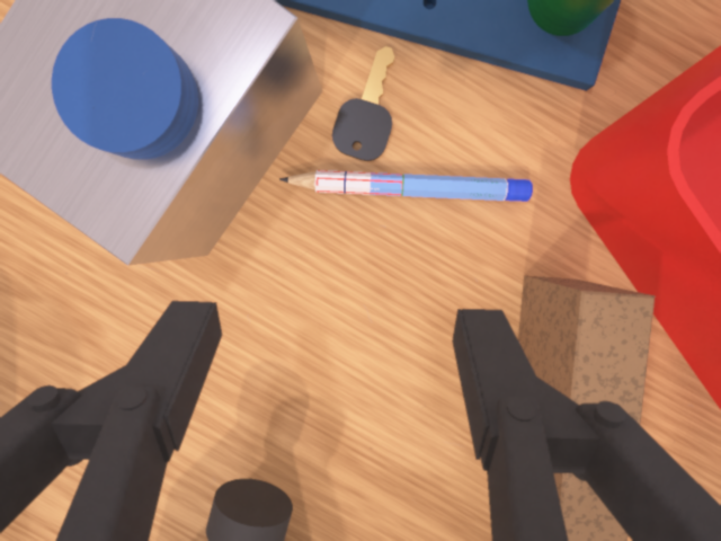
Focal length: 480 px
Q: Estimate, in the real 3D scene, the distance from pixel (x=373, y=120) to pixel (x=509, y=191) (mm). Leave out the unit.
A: 63
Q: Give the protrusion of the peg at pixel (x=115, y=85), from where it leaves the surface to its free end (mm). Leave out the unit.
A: 12
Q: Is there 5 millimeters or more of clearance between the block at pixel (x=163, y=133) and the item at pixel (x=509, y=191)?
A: Yep
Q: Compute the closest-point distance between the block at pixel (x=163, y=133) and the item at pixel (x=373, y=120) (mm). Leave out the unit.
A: 11
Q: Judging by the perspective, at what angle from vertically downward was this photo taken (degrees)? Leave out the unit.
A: 4
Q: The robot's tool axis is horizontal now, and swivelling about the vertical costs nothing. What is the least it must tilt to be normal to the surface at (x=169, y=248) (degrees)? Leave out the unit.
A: 0
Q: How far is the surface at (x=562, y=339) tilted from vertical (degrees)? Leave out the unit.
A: 0
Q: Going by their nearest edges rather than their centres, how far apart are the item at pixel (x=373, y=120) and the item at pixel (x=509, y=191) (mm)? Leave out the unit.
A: 5
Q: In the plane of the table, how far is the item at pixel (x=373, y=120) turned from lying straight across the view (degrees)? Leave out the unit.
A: 72
